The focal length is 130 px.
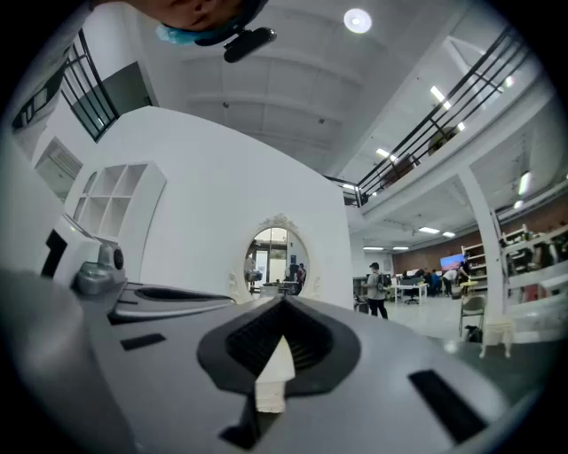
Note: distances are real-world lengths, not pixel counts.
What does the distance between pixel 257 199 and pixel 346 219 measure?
833mm

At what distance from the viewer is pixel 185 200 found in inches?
34.73

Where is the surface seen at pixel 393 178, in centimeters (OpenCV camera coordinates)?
(242.4, -112.1, 241.8)

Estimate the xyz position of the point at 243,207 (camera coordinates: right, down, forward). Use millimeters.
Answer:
(-313, -164, 983)

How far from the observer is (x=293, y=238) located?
1.006 m

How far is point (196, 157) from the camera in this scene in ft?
3.356

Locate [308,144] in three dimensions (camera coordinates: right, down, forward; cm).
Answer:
(81.7, -293.1, 421.1)

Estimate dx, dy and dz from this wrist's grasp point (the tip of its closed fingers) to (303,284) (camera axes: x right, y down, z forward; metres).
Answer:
(0.135, 0.341, 0.801)

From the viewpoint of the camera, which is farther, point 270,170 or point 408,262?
point 408,262

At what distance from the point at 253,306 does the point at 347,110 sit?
482.9cm

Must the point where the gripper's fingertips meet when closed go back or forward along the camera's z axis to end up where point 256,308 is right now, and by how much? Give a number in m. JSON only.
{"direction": "back", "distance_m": 0.020}

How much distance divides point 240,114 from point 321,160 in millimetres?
3270

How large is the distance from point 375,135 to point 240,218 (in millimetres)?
4823

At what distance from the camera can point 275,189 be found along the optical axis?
3.590 ft

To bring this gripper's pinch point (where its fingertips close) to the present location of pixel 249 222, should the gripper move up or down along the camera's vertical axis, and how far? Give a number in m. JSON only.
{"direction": "up", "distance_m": 0.101}

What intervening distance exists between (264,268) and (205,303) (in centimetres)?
84.9

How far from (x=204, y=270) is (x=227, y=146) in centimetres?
113.9

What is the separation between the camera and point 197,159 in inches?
40.11

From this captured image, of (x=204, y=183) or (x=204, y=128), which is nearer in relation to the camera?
(x=204, y=183)

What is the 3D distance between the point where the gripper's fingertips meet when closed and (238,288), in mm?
827

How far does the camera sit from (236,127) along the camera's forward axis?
11.886 feet

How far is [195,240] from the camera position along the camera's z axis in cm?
83.1

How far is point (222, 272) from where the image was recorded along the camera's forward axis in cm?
82.2

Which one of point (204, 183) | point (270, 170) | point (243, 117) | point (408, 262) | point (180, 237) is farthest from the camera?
point (408, 262)

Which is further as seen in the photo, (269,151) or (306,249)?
(269,151)

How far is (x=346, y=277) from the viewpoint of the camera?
1.026 meters

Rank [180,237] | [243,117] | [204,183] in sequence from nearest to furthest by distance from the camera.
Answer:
[180,237], [204,183], [243,117]
